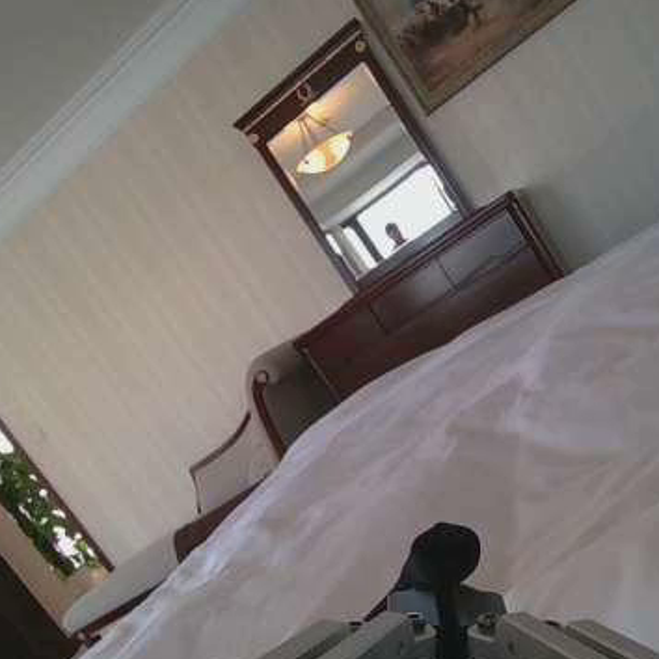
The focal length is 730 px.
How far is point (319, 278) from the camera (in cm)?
366.8
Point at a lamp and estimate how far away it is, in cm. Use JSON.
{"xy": [326, 153], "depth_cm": 342.1}
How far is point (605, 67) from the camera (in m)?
3.081
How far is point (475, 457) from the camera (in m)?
0.607
